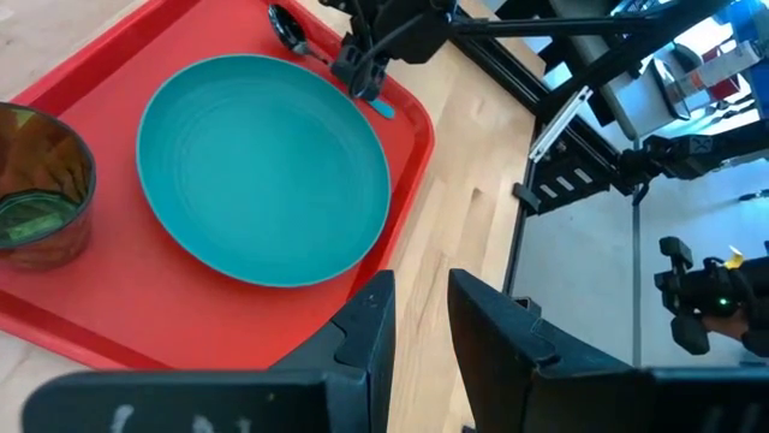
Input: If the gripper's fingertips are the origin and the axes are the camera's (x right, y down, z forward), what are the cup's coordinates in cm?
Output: [-25.3, -6.3, 16.3]
